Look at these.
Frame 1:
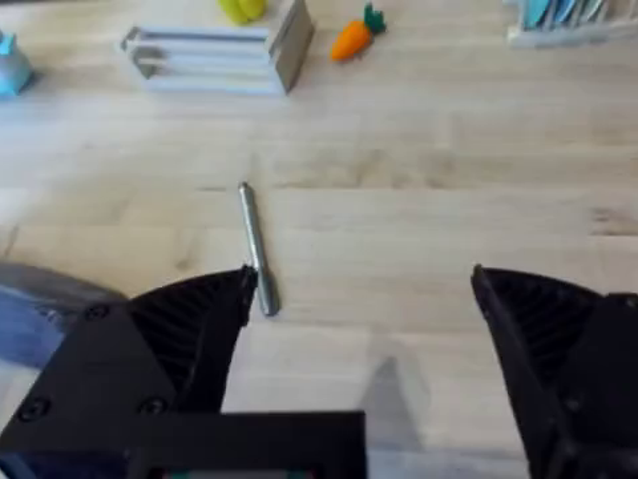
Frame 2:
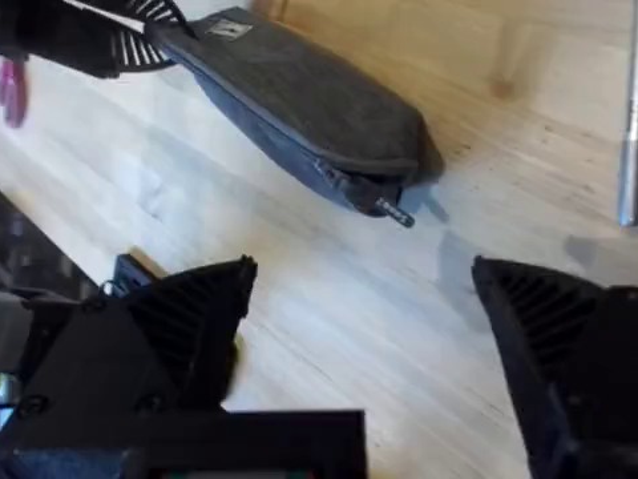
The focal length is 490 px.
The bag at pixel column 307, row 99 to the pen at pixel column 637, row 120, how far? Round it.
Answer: 0.19 m
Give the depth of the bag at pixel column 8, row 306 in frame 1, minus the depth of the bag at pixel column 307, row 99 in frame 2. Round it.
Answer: 0.09 m
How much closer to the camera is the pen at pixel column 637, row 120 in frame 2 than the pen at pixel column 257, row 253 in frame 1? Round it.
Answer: 0.20 m
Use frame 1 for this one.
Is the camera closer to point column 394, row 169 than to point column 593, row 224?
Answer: No
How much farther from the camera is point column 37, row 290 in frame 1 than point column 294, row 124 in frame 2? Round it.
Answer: 0.11 m
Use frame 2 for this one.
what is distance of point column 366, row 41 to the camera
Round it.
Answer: 0.35 m
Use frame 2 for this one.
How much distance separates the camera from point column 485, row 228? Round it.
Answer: 0.31 m
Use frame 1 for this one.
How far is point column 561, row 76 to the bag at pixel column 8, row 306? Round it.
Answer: 0.53 m
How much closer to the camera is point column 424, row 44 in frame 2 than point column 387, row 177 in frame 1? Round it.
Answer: 0.13 m
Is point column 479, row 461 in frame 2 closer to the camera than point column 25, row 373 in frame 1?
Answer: Yes
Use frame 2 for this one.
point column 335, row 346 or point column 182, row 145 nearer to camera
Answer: Point column 335, row 346
